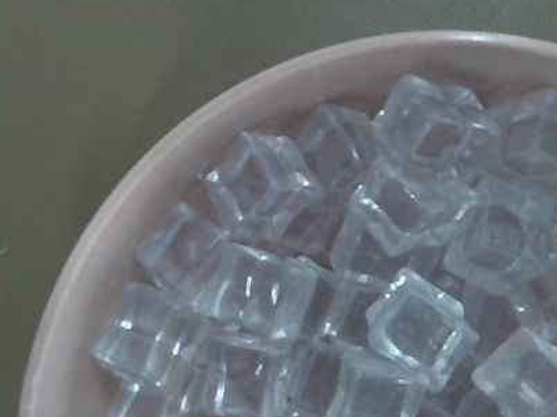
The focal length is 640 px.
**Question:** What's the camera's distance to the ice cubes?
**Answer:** About 17.3 cm.

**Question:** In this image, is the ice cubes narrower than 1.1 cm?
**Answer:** No.

